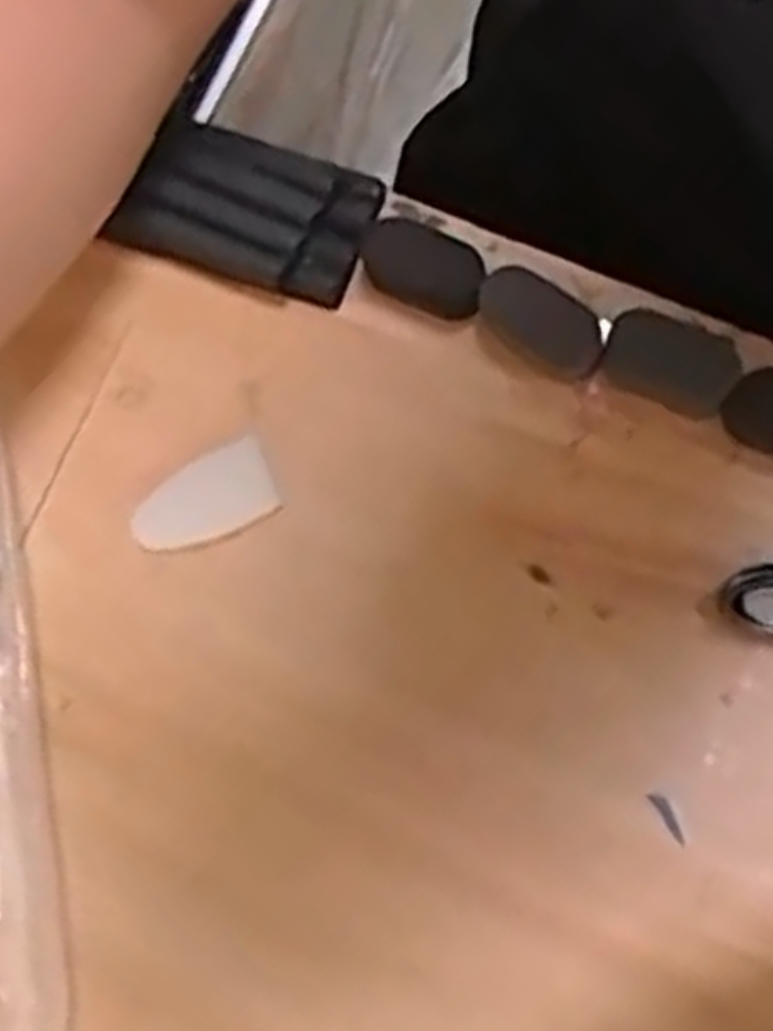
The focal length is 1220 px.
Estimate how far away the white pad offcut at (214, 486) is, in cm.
35.6
